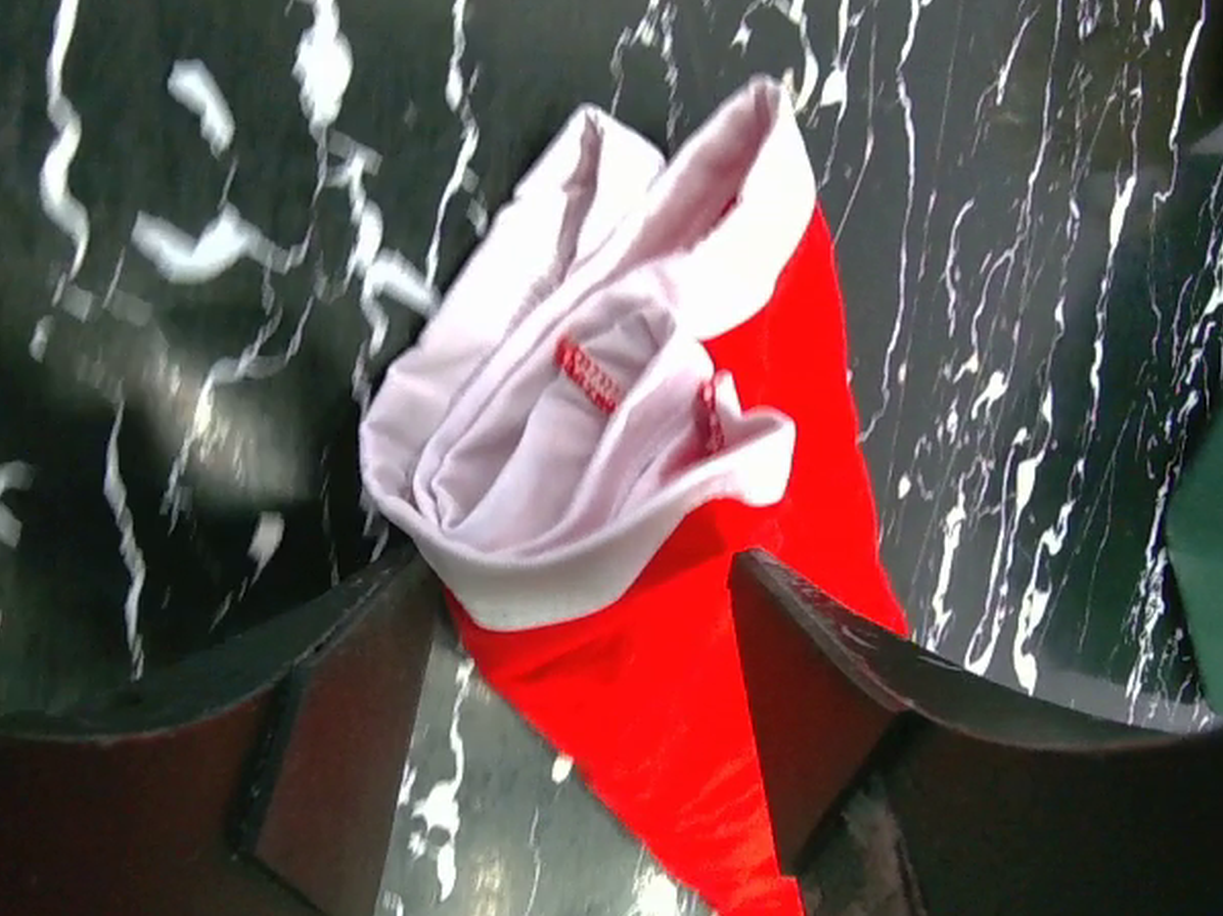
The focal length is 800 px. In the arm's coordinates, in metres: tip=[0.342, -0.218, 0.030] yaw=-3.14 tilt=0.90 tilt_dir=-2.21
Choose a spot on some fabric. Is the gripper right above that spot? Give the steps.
Fabric: pixel (577, 444)
Spot straight below the gripper: (577, 564)
Gap right in the image ≈ 0.000 m
Gap up in the image ≈ 0.023 m
Image right, in the arm's axes = (cos(yaw), sin(yaw)) = (cos(-3.14), sin(-3.14)) = (-1.000, -0.002)
Image up, in the arm's axes = (-sin(yaw), cos(yaw)) = (0.002, -1.000)
Move = gap right × image right + gap up × image up = 0.000 × (-1.000, -0.002) + 0.023 × (0.002, -1.000) = (0.000, -0.023) m
Target = tip + move = (0.342, -0.218) + (0.000, -0.023) = (0.342, -0.241) m
Length of the move = √(0.000² + (-0.023)²) = 0.023 m
Lined up (within 0.02 m)? 0.023 ≥ 0.02, so no
